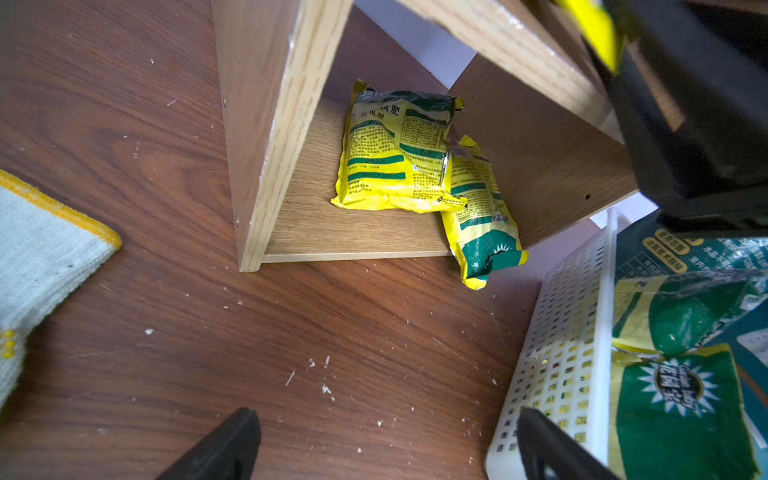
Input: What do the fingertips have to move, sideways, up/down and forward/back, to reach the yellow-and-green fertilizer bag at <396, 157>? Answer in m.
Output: Right: 0.010m, up: 0.054m, forward: 0.165m
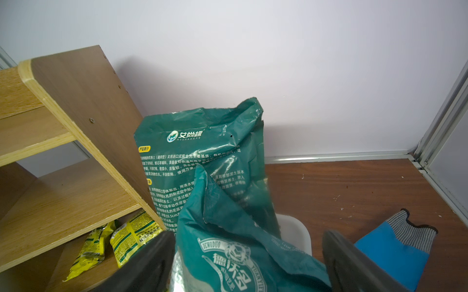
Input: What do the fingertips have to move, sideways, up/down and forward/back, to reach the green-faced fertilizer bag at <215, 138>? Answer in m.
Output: Left: 0.028m, up: 0.003m, forward: 0.127m
